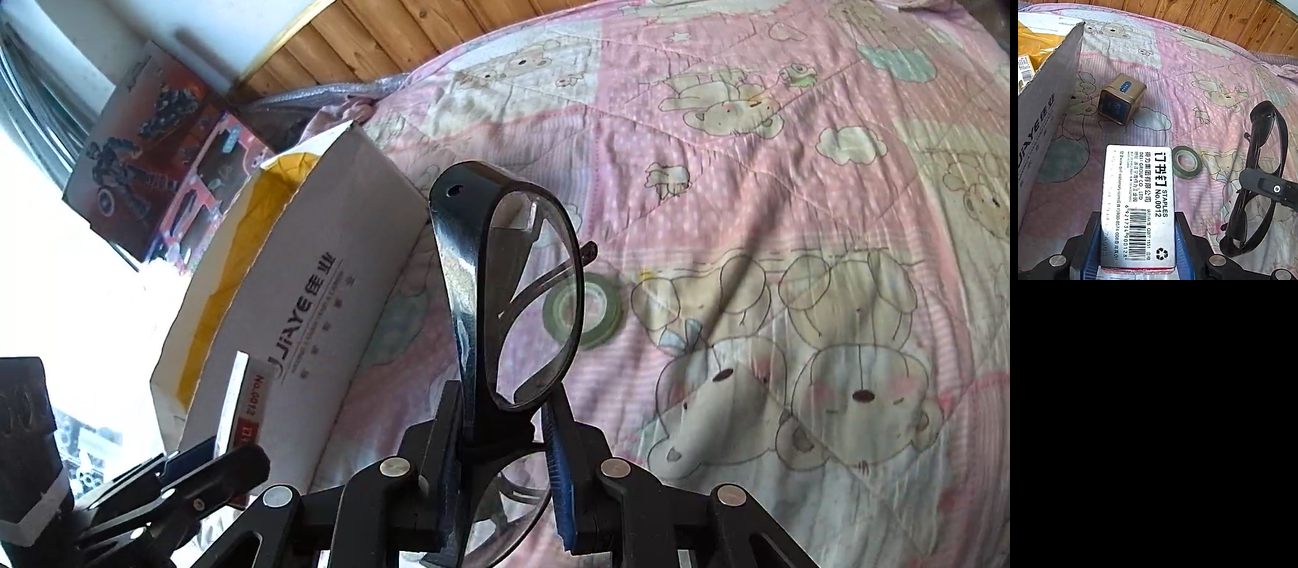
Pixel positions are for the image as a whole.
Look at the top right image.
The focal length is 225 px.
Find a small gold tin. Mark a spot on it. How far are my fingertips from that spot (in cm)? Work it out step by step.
Where the fingertips would meet: pixel (1136, 218), depth ≈ 13.1 cm
Small gold tin: pixel (1122, 98), depth ≈ 28.2 cm
Forward = object depth − fingertip depth = 28.2 − 13.1 = 15.1 cm
Right of the fingertips ≈ -1.9 cm
Down from the fingertips ≈ -11.3 cm
Straight-line distance = √(forward² + right² + down²) = √(15.1² + (-1.9)² + (-11.3)²) = 19.0 cm
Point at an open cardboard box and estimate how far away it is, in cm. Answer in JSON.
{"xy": [1035, 146], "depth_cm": 20.2}
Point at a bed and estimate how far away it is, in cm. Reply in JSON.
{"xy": [1229, 88], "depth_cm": 46.7}
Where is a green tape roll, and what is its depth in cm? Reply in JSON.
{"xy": [1187, 161], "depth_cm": 30.4}
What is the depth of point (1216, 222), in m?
0.27
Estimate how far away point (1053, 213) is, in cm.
22.4
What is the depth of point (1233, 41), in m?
0.60
